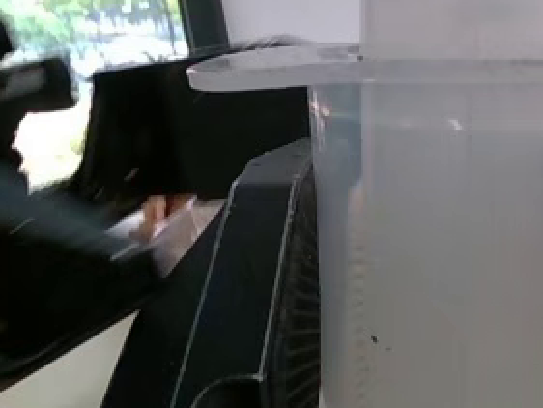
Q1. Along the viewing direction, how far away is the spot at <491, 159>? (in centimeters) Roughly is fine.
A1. 7cm from the camera.

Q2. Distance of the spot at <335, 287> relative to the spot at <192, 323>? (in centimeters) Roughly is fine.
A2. Roughly 2cm in a straight line.

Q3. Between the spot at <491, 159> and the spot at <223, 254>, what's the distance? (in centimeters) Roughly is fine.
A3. approx 3cm

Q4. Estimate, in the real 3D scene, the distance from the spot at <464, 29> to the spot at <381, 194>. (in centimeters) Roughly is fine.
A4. Estimated: 2cm.

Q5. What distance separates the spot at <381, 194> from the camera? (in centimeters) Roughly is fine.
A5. 8cm, roughly.

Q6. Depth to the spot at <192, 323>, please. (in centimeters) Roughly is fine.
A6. Estimated at 7cm.

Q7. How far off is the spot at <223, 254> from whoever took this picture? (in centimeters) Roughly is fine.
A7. It's about 8cm away.

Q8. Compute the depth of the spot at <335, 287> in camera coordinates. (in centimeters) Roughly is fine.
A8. Roughly 9cm.

